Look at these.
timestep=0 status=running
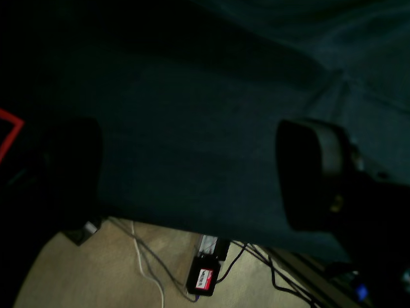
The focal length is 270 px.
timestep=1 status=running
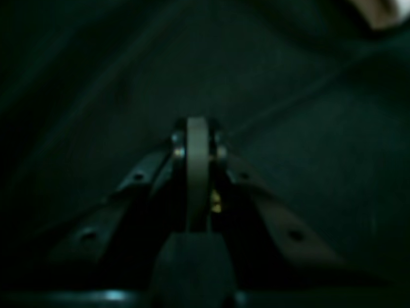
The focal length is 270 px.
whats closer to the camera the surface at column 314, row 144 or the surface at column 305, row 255 the surface at column 305, row 255
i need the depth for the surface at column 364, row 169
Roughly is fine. 15 centimeters
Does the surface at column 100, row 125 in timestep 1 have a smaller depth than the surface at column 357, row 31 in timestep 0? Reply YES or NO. YES
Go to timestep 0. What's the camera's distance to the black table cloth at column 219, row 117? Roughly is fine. 24 centimeters
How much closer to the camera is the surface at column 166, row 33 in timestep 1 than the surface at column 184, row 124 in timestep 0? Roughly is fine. 4 centimeters
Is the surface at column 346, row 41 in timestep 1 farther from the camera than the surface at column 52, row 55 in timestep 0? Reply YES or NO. NO
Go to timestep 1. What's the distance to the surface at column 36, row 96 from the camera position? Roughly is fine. 20 centimeters
